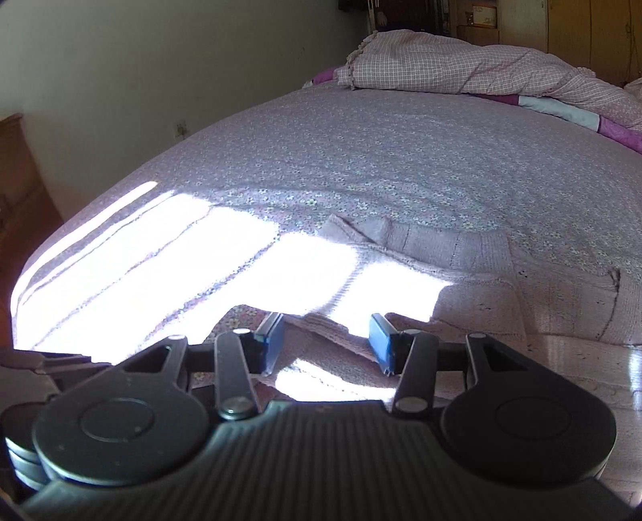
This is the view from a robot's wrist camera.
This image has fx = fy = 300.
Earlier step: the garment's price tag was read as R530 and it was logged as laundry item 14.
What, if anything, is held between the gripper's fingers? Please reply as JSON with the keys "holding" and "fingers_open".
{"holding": null, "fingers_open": true}

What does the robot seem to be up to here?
It seems to be handling or folding a knitted garment on a bed.

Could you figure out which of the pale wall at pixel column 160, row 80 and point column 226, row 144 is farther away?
the pale wall at pixel column 160, row 80

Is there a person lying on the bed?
No, nobody is lying on the bed.

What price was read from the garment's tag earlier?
R530

